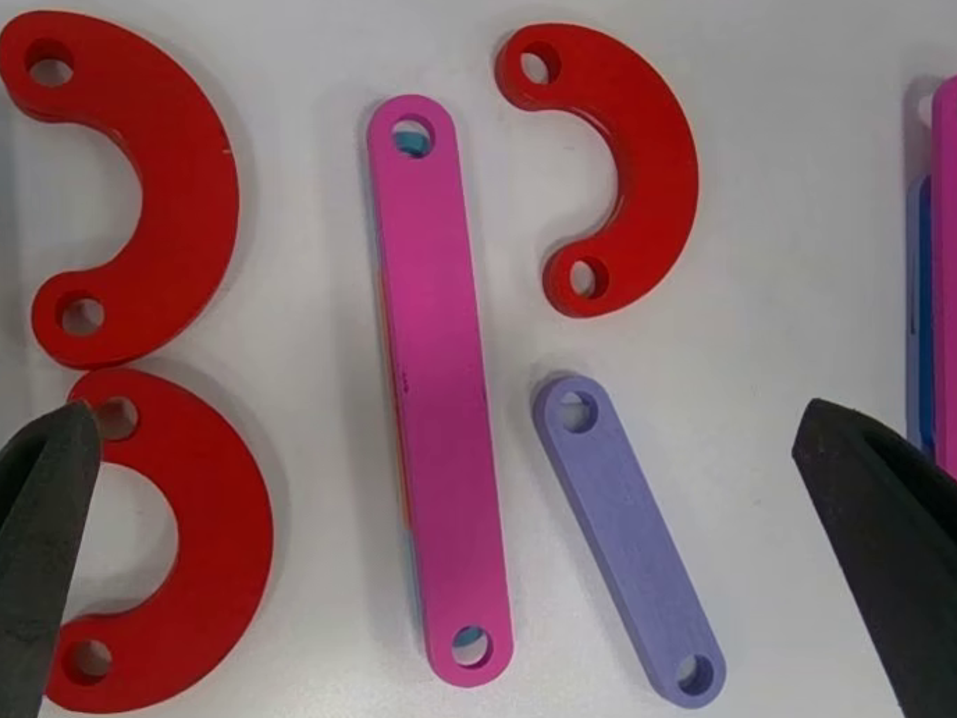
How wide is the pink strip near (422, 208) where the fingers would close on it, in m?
0.021 meters.
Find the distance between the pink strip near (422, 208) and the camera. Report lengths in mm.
200 millimeters.
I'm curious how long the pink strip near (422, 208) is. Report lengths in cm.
13.2 centimeters.
